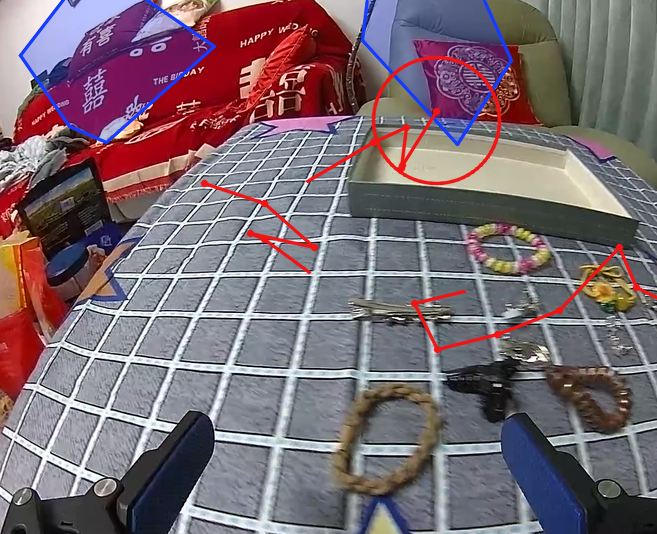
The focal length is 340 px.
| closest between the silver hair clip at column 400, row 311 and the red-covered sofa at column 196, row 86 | the silver hair clip |
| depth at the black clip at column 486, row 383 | 14.7 cm |
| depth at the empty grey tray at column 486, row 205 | 27.0 cm |
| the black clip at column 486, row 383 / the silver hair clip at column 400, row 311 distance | 7.7 cm |
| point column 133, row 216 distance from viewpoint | 134.8 cm |
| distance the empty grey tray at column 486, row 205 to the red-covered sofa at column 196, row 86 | 170.9 cm |
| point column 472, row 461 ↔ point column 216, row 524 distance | 12.3 cm |
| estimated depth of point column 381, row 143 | 45.7 cm |
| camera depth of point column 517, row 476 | 7.8 cm |
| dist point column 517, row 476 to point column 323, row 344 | 13.5 cm |
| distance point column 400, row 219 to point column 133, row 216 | 141.3 cm |
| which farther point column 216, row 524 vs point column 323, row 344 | point column 323, row 344 |
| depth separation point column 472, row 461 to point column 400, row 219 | 17.0 cm |
